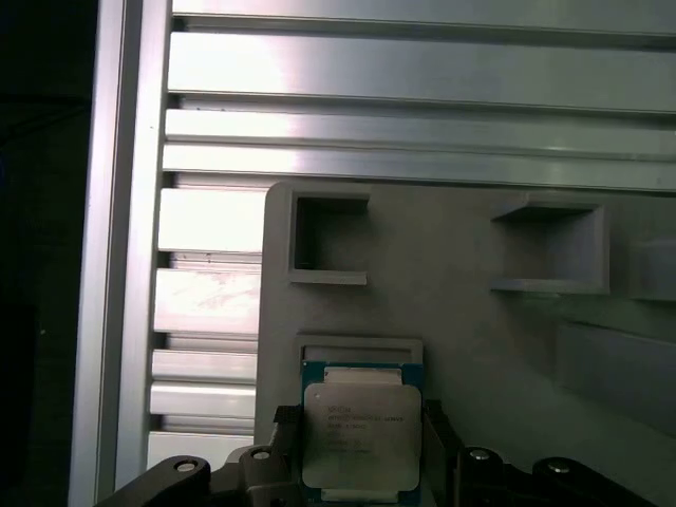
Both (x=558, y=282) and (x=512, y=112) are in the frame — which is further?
(x=512, y=112)

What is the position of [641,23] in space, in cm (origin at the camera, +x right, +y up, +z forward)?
(15.5, 11.9, 21.1)

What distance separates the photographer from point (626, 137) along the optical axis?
0.21 m

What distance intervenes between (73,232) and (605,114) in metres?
1.17

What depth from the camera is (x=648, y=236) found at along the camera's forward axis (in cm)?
19.9

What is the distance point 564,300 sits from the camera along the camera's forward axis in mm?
199

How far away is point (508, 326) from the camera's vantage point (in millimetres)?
198

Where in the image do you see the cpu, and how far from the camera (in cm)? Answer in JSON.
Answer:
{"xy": [361, 437], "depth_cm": 14.8}

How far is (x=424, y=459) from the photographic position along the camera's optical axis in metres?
0.15

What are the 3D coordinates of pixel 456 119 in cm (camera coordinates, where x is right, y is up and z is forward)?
(6.1, 7.0, 21.1)

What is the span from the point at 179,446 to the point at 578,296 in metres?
0.21

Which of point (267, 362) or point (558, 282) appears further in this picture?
point (267, 362)

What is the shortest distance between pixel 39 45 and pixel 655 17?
4.359 ft

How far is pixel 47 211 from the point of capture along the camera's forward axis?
1.06 m

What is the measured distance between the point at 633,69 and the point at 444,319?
160 mm

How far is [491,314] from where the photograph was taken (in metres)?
0.20

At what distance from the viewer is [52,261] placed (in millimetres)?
1053
